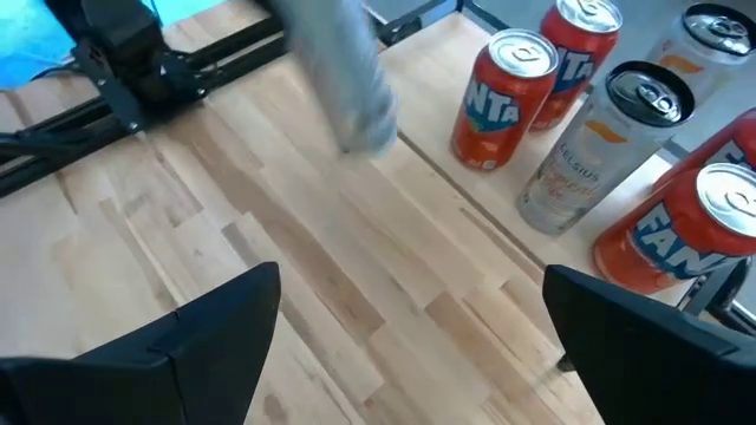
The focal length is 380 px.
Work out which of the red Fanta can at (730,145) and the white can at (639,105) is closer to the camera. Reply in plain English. Of the red Fanta can at (730,145) and the white can at (639,105), nearest the camera position is the white can.
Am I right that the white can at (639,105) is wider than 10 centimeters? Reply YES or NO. NO.
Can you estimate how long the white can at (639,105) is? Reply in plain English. Taking its longest dimension, the white can at (639,105) measures about 16.0 centimeters.
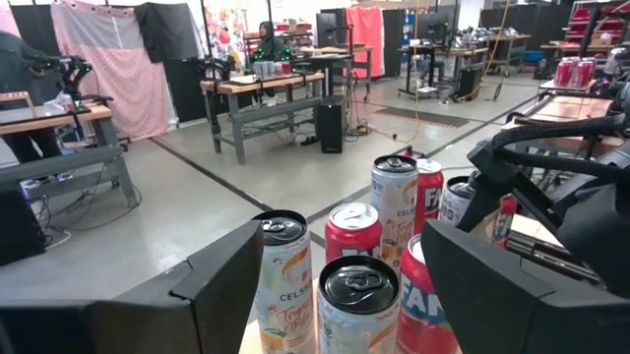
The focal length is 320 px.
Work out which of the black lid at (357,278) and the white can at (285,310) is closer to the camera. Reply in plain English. Of the black lid at (357,278) and the white can at (285,310), nearest the camera position is the black lid.
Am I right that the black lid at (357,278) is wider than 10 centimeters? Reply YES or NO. NO.
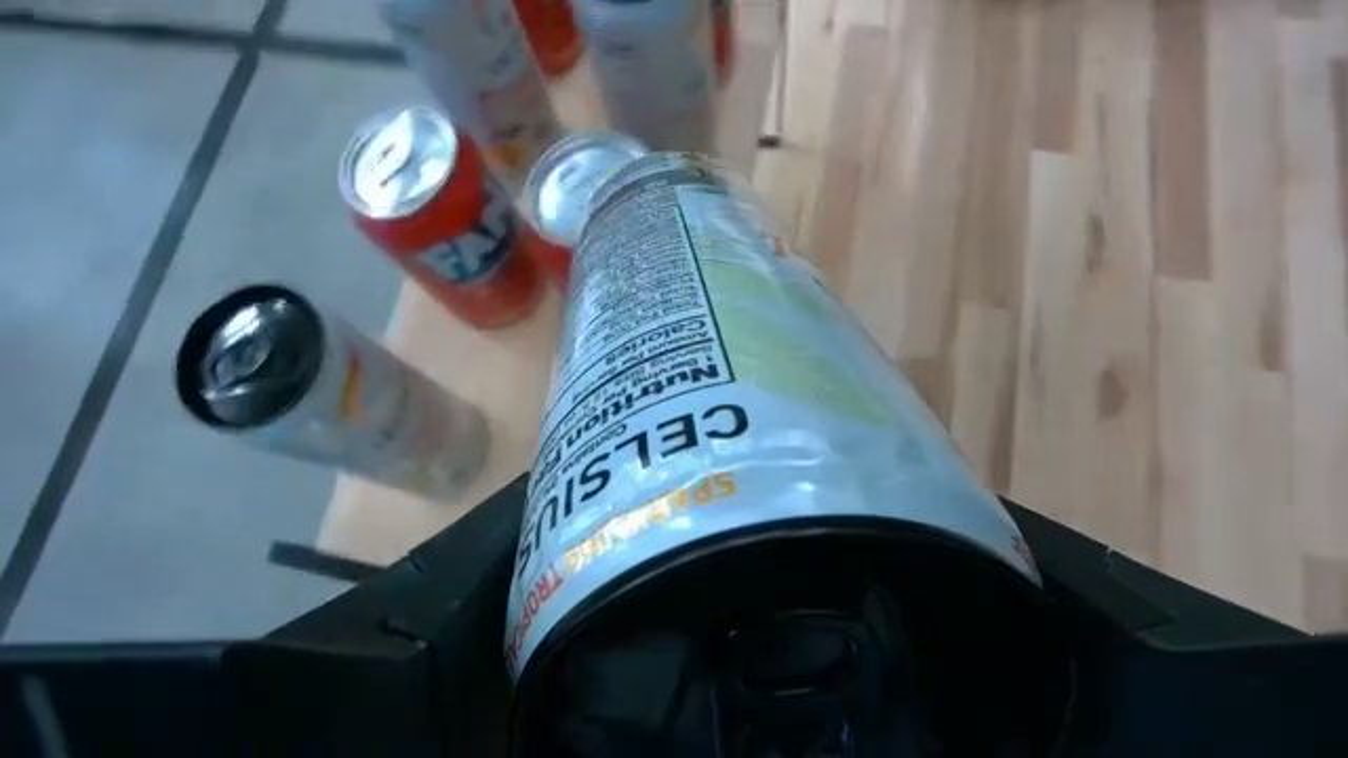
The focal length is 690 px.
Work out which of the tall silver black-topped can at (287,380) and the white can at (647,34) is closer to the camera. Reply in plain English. Of the tall silver black-topped can at (287,380) and the white can at (647,34), nearest the camera position is the tall silver black-topped can.
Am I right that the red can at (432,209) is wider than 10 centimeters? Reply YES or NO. NO.
